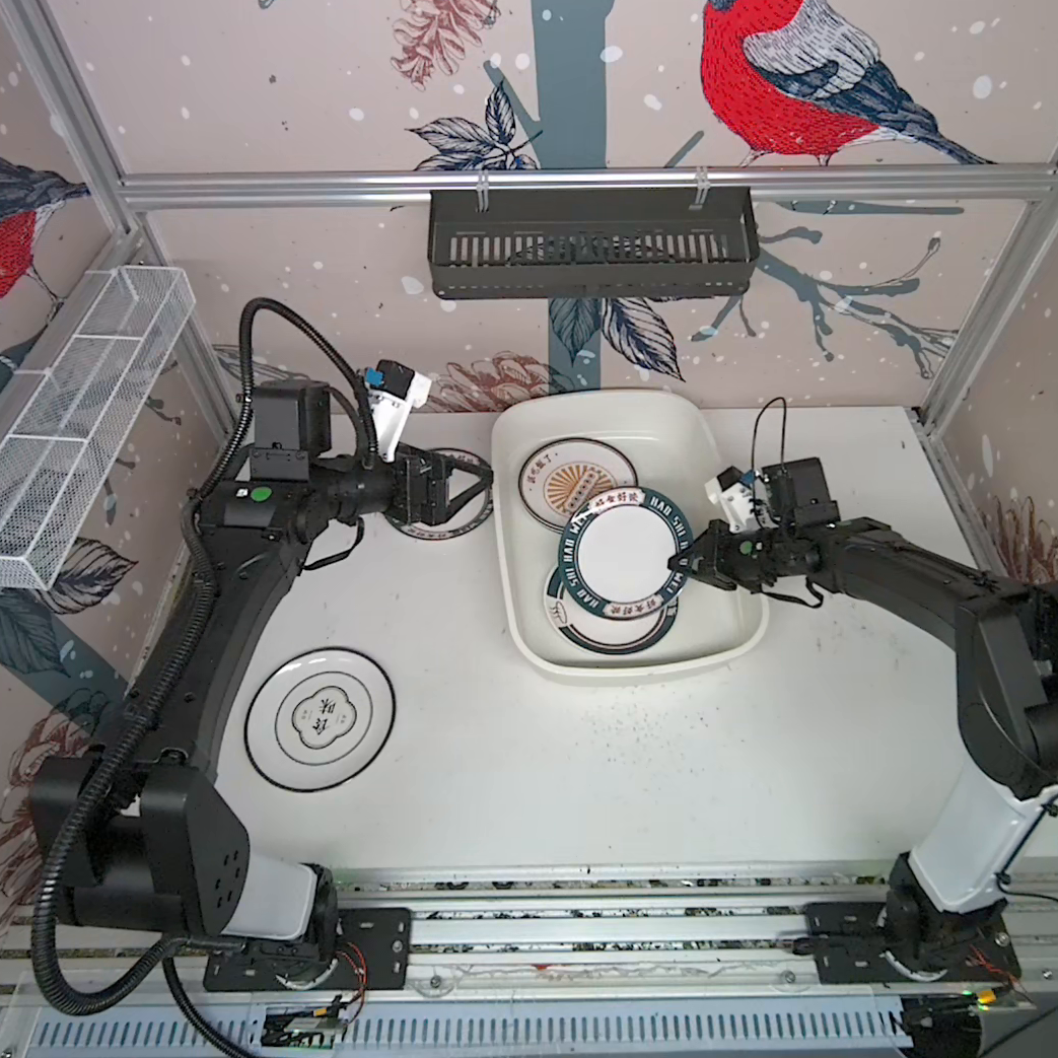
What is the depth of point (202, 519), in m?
0.554
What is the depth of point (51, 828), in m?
0.414
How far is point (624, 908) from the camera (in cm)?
78.3
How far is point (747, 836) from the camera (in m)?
0.823
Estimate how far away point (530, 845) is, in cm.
81.6
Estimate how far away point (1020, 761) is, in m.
0.487
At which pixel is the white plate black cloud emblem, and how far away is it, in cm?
(320, 718), 90.3 cm
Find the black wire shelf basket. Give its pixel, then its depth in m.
(483, 243), 0.955 m
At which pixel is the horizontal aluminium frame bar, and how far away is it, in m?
(1044, 192), 0.939 m
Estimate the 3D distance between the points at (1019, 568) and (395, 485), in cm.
90.5
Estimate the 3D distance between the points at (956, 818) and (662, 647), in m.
0.400
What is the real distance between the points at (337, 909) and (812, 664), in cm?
62.1
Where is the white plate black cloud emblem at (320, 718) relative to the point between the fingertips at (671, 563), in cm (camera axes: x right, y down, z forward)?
-43.7, 18.6, -3.9
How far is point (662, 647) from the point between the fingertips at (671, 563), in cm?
11.0
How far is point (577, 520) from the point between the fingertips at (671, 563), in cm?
13.9
